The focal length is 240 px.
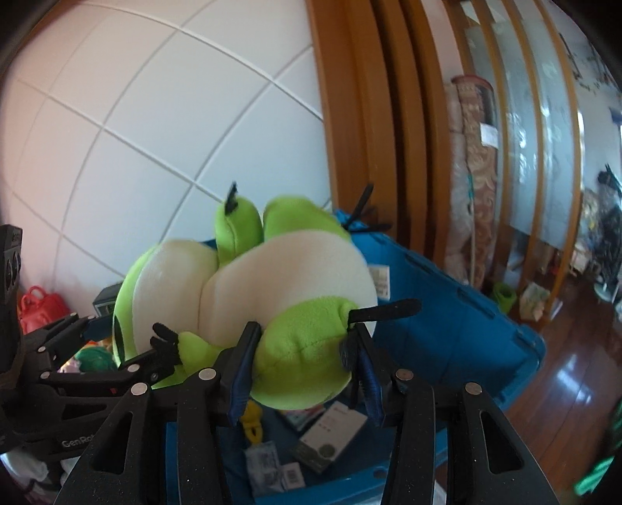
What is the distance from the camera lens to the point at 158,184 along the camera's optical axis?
63.5 centimetres

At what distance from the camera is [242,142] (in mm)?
672

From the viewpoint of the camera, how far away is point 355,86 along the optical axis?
0.587m

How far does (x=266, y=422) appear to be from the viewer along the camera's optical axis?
404 mm

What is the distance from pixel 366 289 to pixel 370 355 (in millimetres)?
43

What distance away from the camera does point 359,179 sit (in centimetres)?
72.4

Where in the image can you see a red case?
(37, 307)

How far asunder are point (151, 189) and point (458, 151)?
1.174 meters

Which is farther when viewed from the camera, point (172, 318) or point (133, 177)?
point (133, 177)

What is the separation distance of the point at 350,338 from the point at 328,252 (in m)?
0.042

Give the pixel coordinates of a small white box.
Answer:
(331, 431)

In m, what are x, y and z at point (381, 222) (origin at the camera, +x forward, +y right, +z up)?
(0.776, 0.252, 0.146)

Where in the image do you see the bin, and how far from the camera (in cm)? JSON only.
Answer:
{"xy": [447, 311], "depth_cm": 28.2}

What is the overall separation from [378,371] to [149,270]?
0.450ft

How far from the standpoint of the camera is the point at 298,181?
78.2cm

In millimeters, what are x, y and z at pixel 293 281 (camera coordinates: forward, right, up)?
(115, -6, -8)

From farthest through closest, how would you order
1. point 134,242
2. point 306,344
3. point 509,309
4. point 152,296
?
point 509,309 > point 134,242 > point 152,296 > point 306,344

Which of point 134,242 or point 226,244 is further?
point 134,242

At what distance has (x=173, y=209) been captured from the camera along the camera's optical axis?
68.5cm

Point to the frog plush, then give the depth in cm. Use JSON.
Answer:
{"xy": [272, 295], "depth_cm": 11.8}

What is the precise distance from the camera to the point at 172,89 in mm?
517
